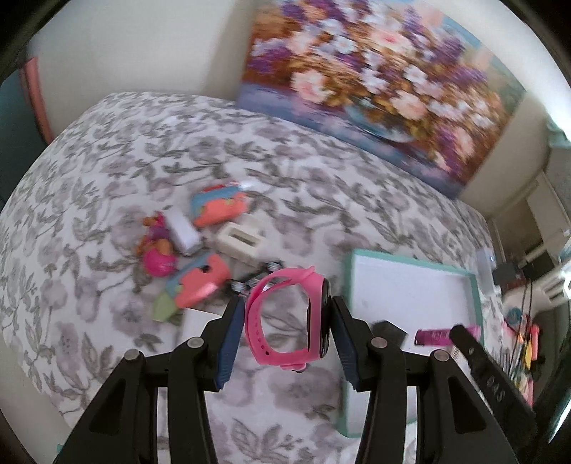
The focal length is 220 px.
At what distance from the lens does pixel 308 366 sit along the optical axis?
216 millimetres

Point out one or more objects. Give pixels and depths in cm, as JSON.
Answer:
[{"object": "teal-rimmed white tray", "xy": [410, 286], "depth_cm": 28.7}, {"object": "white card", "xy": [196, 321], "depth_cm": 19.2}, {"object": "black charger", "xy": [387, 330], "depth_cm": 21.8}, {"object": "pink smartwatch", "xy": [286, 321], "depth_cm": 23.6}, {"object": "cream block", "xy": [241, 241], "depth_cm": 25.9}]

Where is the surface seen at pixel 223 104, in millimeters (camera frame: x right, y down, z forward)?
(-143, -328, 419)

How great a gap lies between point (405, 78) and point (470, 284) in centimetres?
41.6

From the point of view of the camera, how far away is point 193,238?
229mm

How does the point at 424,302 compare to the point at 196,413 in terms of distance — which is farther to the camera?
the point at 424,302

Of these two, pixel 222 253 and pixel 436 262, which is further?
pixel 436 262

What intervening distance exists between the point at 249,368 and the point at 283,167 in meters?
0.295

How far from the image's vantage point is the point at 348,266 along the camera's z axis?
266 millimetres

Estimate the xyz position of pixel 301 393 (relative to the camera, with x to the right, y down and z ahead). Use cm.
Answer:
(1.9, 16.2, 20.0)

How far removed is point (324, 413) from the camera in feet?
0.627

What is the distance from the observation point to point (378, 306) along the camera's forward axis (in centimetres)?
26.3

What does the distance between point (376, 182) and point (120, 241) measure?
0.436m

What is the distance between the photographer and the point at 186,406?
0.043 metres

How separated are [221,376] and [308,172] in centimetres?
34.1

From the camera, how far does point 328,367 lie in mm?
219

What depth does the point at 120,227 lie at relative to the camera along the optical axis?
240mm

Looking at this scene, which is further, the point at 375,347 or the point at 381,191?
the point at 381,191
